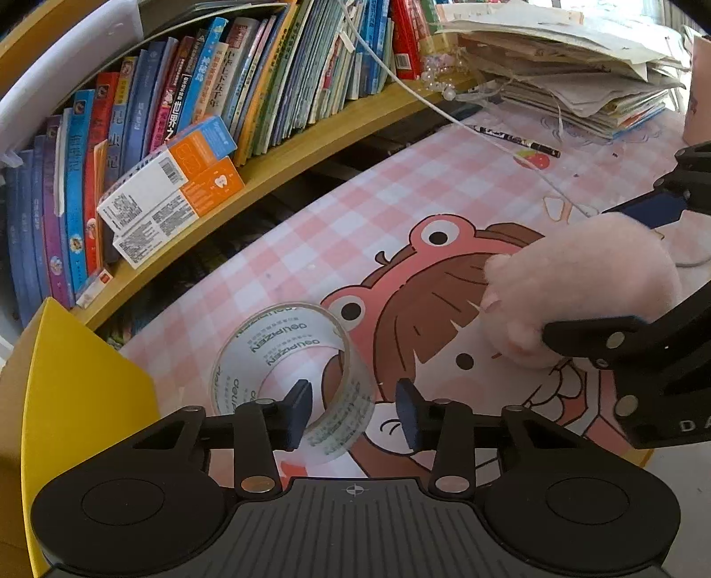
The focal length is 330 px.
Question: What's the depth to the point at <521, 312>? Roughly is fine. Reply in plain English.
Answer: The point at <521, 312> sits 134 millimeters from the camera.

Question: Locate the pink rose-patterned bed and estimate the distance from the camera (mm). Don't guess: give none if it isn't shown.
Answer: none

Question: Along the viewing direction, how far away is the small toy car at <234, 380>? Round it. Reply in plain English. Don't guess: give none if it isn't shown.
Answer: none

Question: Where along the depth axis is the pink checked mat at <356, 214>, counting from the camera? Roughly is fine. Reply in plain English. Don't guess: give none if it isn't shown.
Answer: Relative to the camera, the pink checked mat at <356, 214> sits at a depth of 285 millimeters.

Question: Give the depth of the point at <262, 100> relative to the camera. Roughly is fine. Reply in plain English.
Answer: The z-distance from the camera to the point at <262, 100> is 302 millimeters.

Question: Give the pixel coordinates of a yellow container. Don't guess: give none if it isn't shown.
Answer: <85, 383>

